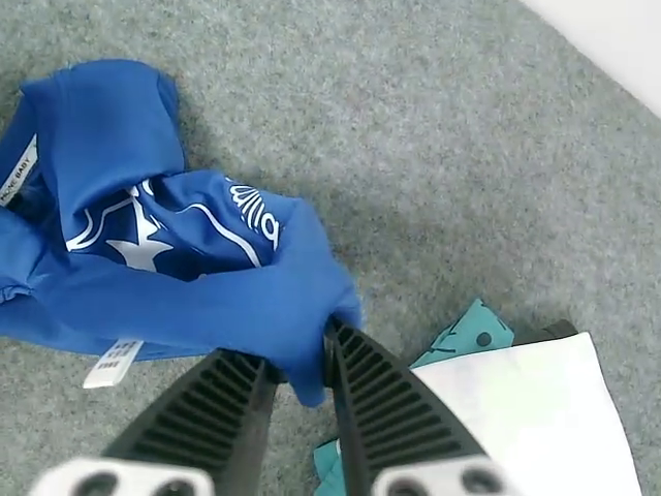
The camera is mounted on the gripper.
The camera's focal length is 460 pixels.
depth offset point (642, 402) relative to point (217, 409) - 29.4 centimeters
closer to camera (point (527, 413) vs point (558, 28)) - Point (527, 413)
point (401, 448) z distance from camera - 8.5 centimeters
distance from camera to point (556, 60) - 38.0 centimeters
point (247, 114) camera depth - 30.9 centimeters
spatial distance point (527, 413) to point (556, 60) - 27.7 centimeters
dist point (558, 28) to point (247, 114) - 26.4 centimeters
